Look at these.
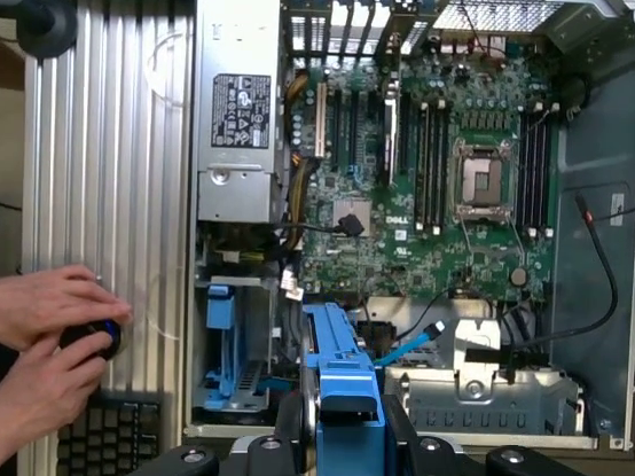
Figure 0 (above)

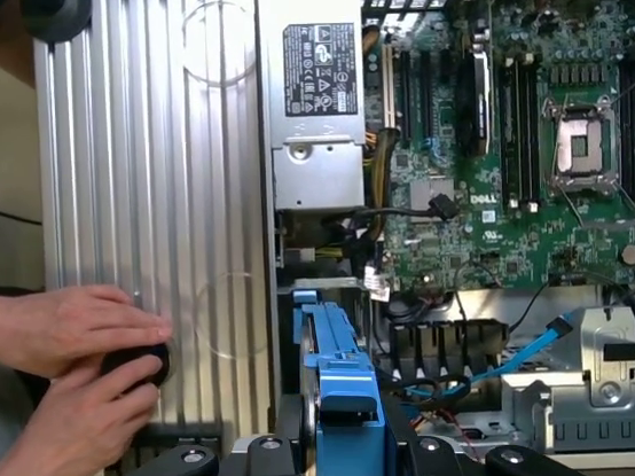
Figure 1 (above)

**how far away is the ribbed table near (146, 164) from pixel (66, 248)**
About 5.0 inches.

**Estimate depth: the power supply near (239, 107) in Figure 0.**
About 15.5 inches.

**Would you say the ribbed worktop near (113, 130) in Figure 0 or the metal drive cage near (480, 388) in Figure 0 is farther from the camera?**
The ribbed worktop.

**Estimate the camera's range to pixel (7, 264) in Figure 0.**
About 55.3 inches.

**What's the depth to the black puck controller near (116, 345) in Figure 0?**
About 21.4 inches.

